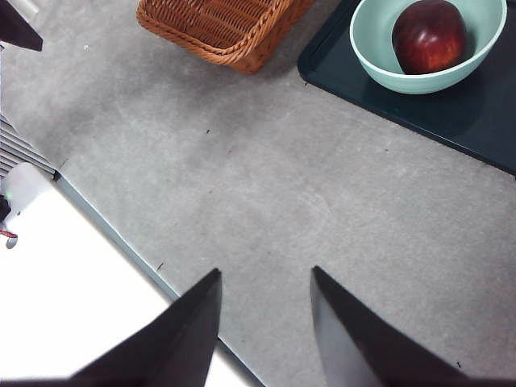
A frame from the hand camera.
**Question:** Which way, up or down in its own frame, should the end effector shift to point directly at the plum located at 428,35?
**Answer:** up

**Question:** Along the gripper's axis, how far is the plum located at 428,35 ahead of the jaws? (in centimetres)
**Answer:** 22.1 cm

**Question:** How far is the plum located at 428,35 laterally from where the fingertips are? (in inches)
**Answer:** 5.3 in right

